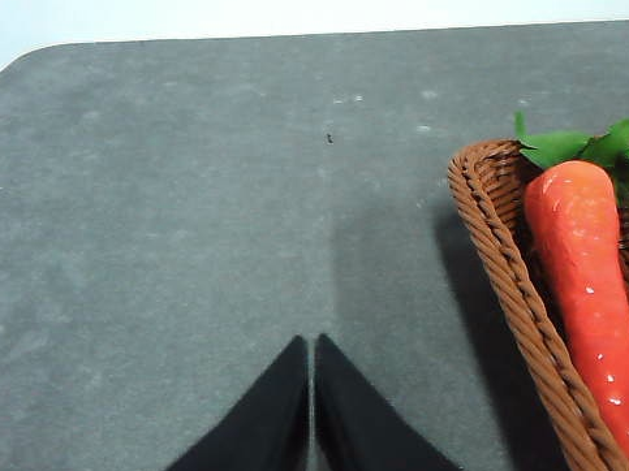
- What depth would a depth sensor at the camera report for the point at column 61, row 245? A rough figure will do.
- Roughly 371 mm
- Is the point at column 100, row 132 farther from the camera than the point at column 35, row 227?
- Yes
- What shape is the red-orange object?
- It is long and tapered, with a rounded top end.
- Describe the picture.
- A shiny red-orange carrot with green leaves sits in a brown woven basket on a grey tabletop, with dark gripper fingers at the bottom.
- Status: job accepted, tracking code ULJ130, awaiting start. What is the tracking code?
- ULJ130
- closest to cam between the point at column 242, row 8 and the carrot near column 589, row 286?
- The carrot near column 589, row 286
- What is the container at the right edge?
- A brown wicker basket
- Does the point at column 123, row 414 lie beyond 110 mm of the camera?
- Yes
